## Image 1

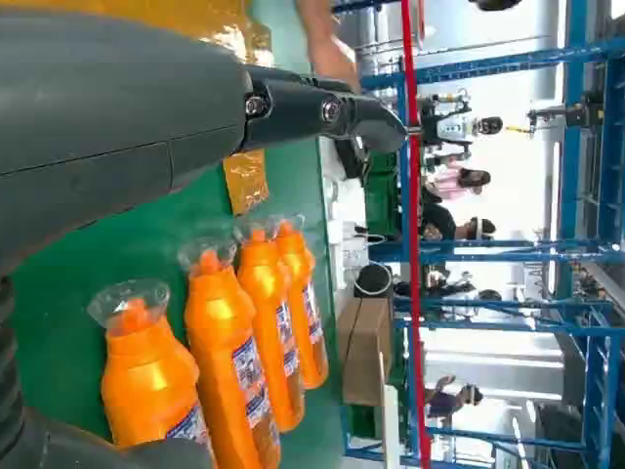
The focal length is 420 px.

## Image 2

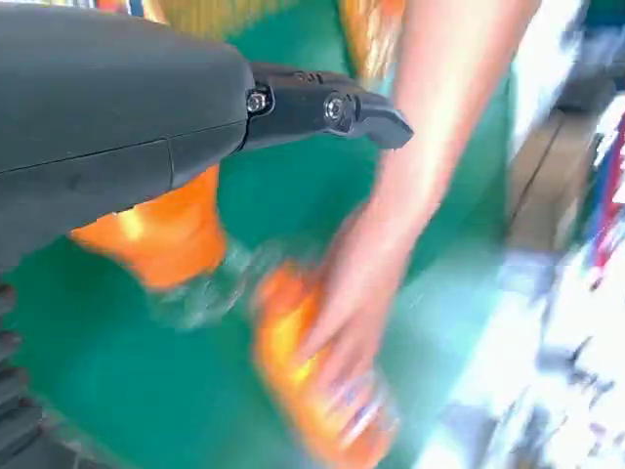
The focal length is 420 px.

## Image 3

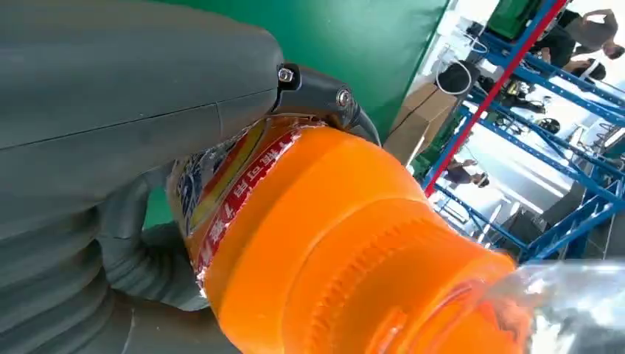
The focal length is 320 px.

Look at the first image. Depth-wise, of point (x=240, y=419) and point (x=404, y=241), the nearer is point (x=240, y=419).
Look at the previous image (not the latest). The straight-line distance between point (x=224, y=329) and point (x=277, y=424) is 0.148 m.
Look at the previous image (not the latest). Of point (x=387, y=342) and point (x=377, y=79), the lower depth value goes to point (x=377, y=79).
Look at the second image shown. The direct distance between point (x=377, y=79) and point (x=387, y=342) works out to 0.333 m.
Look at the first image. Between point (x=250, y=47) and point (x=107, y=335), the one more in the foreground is point (x=107, y=335).
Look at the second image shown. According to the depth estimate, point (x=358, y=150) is 0.402 m from the camera.
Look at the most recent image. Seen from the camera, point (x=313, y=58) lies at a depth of 0.477 m.
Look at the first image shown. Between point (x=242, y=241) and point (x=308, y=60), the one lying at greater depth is point (x=308, y=60).
